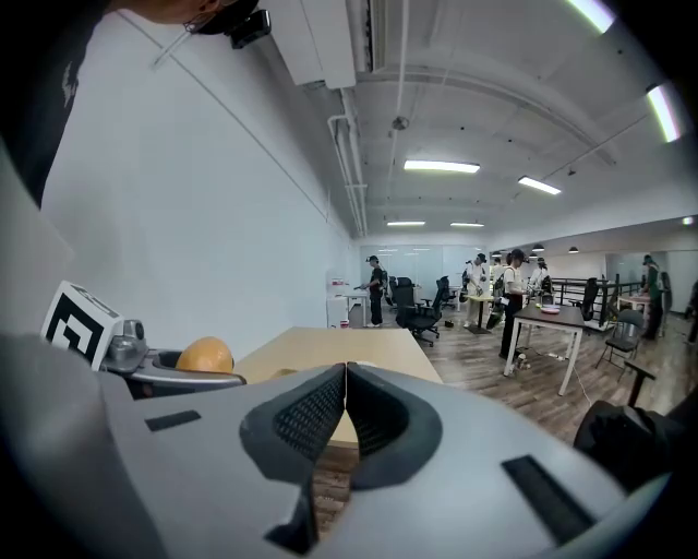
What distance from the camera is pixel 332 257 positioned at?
2746 mm

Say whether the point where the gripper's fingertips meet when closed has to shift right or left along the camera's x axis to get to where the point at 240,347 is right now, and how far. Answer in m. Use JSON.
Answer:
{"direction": "left", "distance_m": 0.568}

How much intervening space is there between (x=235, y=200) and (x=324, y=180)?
1935 millimetres

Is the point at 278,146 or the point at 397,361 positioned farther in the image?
the point at 278,146

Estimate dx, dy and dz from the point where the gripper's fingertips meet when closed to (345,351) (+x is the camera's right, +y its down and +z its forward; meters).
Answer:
(-0.010, 0.351, 0.809)

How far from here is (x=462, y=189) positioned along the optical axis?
348.3 cm

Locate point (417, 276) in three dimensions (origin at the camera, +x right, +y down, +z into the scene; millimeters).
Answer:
(2064, -150, 4693)

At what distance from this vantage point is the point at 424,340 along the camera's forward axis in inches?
92.45

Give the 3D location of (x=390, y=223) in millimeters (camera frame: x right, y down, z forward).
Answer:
(1270, -1736, 4632)

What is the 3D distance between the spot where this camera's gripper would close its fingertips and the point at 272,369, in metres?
0.763

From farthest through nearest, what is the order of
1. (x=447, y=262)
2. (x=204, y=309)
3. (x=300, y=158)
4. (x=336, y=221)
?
(x=447, y=262), (x=336, y=221), (x=300, y=158), (x=204, y=309)

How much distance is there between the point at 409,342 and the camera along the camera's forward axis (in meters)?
0.994

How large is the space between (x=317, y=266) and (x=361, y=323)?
220.0 centimetres

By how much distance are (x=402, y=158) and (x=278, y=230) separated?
3.016 m

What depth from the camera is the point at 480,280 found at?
9.721ft

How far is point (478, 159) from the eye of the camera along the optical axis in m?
2.270

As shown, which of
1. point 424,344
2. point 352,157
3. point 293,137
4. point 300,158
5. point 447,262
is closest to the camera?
point 293,137

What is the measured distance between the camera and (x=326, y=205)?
7.923 ft

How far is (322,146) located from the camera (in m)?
2.065

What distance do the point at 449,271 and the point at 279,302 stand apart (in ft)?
16.241

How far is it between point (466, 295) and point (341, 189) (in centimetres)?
359.3

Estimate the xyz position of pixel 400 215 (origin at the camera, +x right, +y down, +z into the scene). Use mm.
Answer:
(1611, -2025, 4698)

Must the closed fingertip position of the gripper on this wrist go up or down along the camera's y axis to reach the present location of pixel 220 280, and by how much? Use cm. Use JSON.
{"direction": "up", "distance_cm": 6.1}

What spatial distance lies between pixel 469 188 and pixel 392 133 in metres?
2.828

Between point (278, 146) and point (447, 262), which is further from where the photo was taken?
point (447, 262)

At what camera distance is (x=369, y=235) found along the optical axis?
192.16 inches

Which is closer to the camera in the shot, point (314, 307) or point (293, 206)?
point (293, 206)
